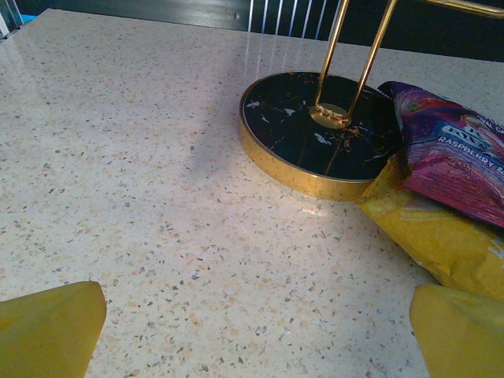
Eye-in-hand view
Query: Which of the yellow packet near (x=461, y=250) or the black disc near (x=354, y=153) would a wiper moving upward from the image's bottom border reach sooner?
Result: the yellow packet
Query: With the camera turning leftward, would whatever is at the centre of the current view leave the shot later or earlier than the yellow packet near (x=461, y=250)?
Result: later
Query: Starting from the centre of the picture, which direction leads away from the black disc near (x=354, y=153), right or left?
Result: left
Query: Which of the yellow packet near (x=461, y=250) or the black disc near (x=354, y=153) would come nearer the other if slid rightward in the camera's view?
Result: the black disc
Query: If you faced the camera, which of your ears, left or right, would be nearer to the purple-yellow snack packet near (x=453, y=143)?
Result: left
